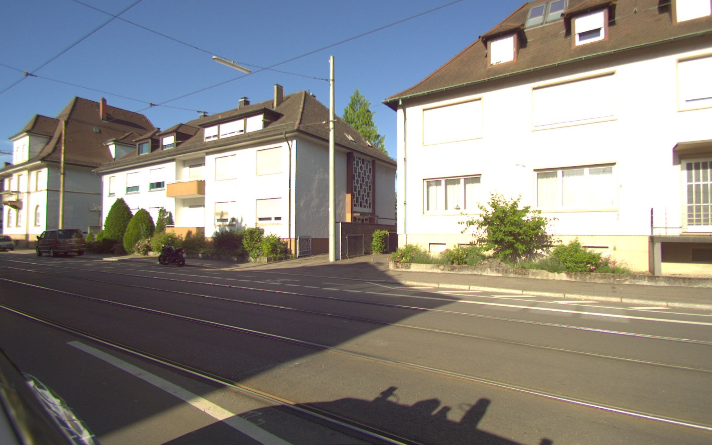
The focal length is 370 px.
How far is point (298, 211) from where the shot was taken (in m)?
21.1

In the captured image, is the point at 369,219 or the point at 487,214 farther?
the point at 369,219

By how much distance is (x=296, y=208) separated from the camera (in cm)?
2095

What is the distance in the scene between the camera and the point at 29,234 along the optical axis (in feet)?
126

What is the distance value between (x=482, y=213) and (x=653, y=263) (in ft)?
18.6

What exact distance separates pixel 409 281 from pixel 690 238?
8.15 m

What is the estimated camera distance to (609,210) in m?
12.8

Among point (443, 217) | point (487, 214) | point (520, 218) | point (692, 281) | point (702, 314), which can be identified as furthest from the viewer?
point (443, 217)

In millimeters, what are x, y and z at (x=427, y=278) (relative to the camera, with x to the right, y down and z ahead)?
(2762, 1985, 13227)

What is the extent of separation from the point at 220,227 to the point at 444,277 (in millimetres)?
16345

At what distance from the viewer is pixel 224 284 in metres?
11.6

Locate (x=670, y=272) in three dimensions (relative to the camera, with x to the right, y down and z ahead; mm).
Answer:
(10210, 1599, 11817)

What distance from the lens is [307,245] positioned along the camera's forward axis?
71.3ft

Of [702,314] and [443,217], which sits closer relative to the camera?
[702,314]

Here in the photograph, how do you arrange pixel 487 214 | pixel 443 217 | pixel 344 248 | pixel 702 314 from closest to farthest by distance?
pixel 702 314, pixel 487 214, pixel 443 217, pixel 344 248

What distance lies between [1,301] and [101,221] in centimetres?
2926

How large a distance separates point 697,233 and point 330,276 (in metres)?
12.3

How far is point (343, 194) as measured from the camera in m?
24.9

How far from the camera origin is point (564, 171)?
13721mm

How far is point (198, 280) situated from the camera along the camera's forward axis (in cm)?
1300

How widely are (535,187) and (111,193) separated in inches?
1354

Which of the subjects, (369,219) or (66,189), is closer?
(369,219)

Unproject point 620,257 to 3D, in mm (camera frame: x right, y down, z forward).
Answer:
(9180, 1210, 12583)
